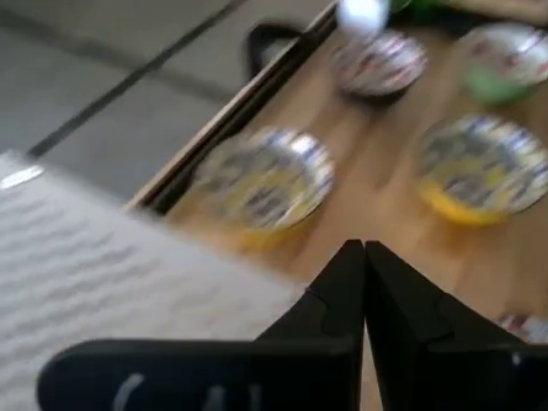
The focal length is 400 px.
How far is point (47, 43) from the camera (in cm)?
208.4
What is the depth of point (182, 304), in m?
0.171
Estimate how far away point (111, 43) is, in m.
2.094
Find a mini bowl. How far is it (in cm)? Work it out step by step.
Position in the image: (377, 67)
Opposite edges: (336, 81), (425, 57)
Size in pixels = sqrt((425 - 336)^2 + (81 - 57)^2) = 92 px
Actual size ≈ 11.2 cm
Depth = focal length * actual size / size in pixels = 400 * 11.2 / 92 = 48.7 cm
